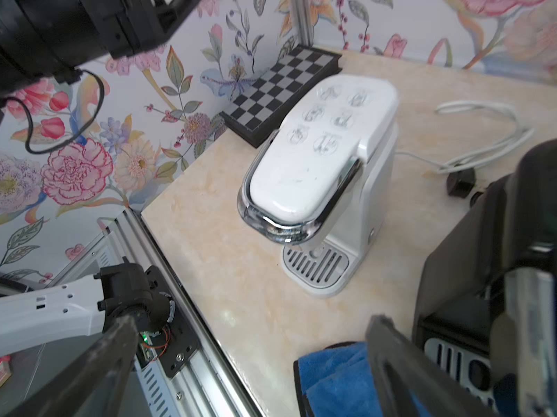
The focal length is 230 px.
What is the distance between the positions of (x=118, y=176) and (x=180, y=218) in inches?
7.97

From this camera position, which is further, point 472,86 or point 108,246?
point 108,246

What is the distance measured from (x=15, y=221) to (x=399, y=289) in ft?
2.506

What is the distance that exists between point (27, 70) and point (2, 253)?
588mm

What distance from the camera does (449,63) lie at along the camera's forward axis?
1.772 ft

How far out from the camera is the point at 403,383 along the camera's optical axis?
0.086 metres

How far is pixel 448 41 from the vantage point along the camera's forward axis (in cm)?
54.5

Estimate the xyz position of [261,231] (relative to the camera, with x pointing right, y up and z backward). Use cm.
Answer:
(-1.7, -1.9, -21.2)

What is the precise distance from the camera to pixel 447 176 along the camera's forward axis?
42.5 cm

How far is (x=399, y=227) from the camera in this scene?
0.408m

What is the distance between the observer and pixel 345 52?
0.647m

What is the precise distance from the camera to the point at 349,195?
0.228m

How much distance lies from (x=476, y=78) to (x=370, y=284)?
1.449ft

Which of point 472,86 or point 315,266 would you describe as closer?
point 315,266

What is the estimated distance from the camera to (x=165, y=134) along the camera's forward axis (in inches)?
23.02

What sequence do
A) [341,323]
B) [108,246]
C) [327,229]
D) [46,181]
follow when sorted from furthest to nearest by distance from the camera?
[108,246], [46,181], [341,323], [327,229]

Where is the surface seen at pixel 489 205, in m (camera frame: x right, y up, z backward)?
(0.166, 0.003, -0.208)

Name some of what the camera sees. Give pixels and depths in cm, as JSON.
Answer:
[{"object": "metal rail", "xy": [177, 289], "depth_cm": 45.1}, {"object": "blue cloth", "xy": [332, 379], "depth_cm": 29.6}]
